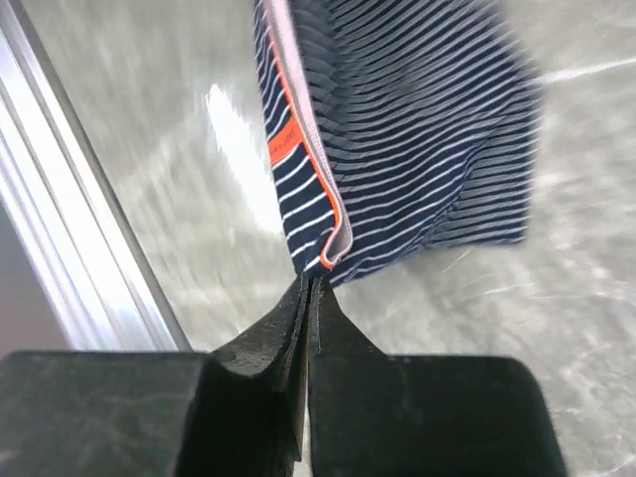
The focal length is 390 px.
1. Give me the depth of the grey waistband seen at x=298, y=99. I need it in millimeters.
Somewhere near 152mm.
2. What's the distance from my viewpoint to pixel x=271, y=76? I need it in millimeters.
About 154mm.
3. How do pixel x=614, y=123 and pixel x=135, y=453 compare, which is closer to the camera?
Should be pixel x=135, y=453.
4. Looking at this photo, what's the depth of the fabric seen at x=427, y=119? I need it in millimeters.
It's about 264mm away.
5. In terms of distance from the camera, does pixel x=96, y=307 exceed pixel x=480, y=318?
yes
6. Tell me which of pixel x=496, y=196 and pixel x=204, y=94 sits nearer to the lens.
Pixel x=496, y=196 sits closer.
